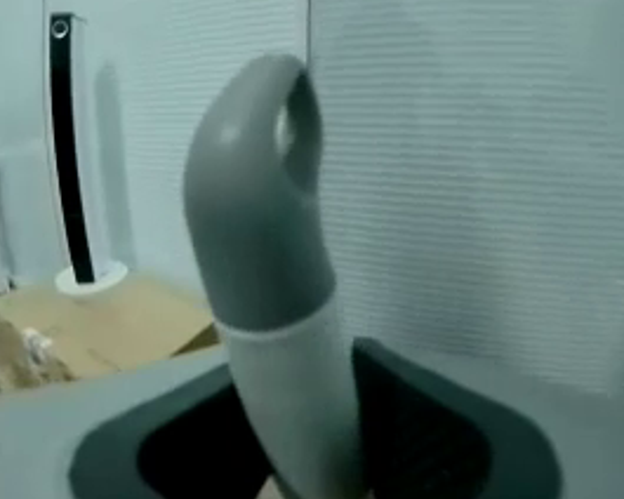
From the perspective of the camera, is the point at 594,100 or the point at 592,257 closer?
the point at 594,100

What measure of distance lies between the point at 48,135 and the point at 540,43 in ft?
5.626

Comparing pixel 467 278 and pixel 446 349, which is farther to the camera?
pixel 446 349

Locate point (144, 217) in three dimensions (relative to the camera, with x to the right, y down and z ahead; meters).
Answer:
(-0.560, -0.092, 1.141)

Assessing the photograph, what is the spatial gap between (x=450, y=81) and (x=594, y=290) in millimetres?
586

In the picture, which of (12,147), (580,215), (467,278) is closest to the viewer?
(580,215)

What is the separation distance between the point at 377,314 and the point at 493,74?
2.123 ft

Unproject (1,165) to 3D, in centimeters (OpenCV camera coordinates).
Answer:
(-162.9, -35.2, 149.8)

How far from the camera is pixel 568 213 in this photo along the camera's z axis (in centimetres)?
66.3

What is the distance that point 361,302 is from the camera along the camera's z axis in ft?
3.104

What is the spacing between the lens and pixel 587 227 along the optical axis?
0.658 m

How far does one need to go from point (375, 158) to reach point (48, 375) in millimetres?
990

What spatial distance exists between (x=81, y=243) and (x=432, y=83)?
1.096m

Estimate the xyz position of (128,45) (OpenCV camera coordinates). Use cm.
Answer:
(-59.7, -61.9, 93.8)

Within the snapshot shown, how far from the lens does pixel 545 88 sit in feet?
1.925

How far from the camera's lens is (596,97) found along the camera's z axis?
0.551 metres

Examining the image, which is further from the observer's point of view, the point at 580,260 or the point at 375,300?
the point at 375,300

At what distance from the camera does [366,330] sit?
972mm

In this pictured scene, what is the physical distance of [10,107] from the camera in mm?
1312

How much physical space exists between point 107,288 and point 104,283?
0.082 ft

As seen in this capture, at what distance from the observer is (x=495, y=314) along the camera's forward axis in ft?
2.663

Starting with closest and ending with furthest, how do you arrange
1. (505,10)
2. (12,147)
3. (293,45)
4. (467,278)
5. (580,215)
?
(505,10) → (580,215) → (293,45) → (467,278) → (12,147)

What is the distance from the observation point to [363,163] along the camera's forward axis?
0.798m
